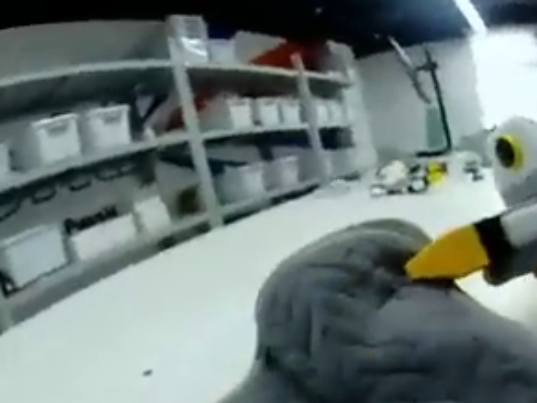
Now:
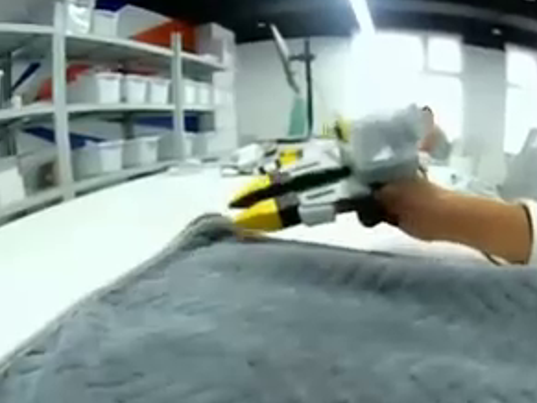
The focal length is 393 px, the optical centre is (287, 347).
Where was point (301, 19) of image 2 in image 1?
[413, 26]
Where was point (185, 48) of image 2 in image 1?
[308, 68]
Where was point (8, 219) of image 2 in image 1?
[156, 247]
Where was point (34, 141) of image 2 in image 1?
[173, 169]
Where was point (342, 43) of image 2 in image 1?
[459, 46]
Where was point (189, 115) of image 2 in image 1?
[324, 133]
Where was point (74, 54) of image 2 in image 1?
[198, 83]
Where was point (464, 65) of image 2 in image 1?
out of view
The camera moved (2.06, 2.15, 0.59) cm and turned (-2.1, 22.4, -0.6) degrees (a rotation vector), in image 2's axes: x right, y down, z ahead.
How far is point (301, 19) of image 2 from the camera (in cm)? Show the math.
Same point in image 1: (413, 26)
Lens distortion: too large to triangulate
Depth ≈ 407.1 cm
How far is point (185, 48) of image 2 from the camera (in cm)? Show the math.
Same point in image 1: (308, 68)
Lens distortion: too large to triangulate
Depth ≈ 365.1 cm
